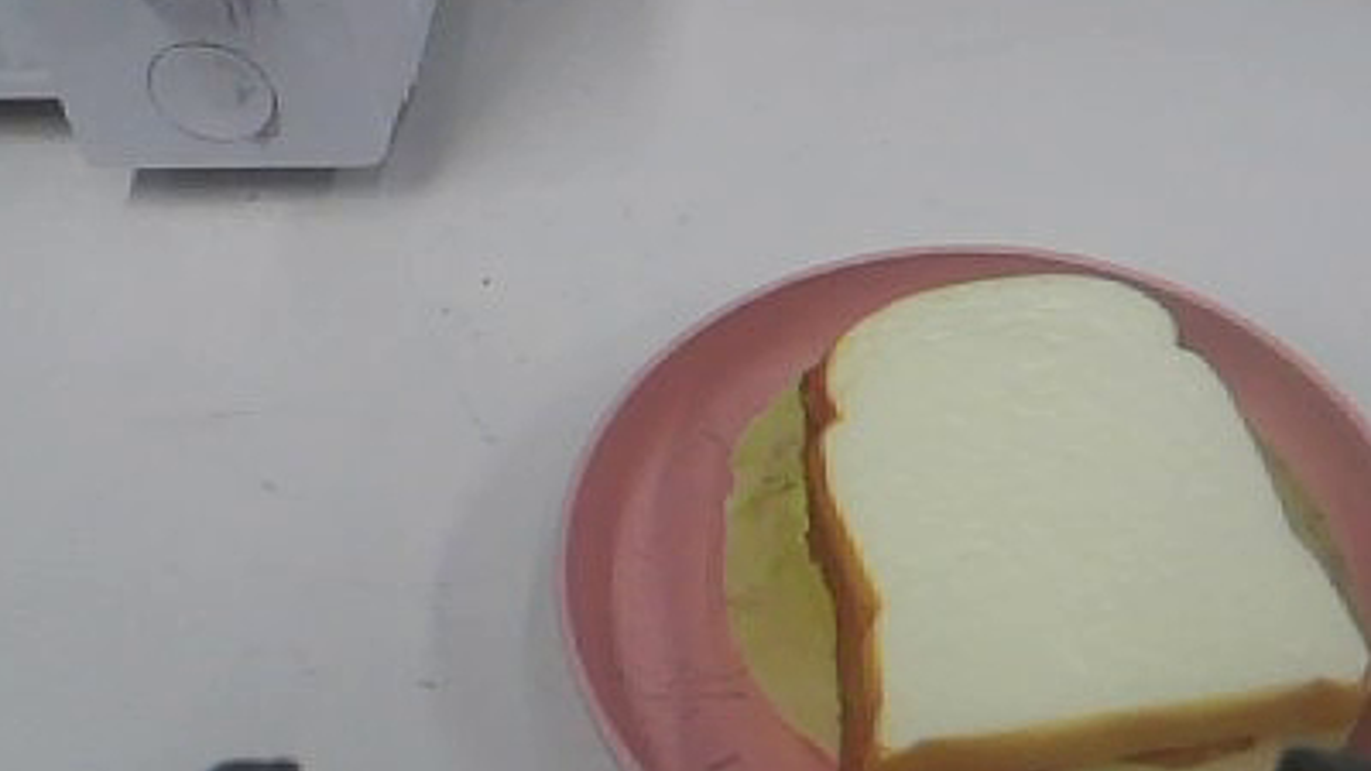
Depth estimate for the thick white-bread sandwich located at (1074,584), please.

368 millimetres, roughly.

Measure the width of the thick white-bread sandwich located at (1074,584) from the image.

I'd say 102 millimetres.

How far should the jaws open to grab the round button located at (214,90)?

Roughly 36 millimetres.

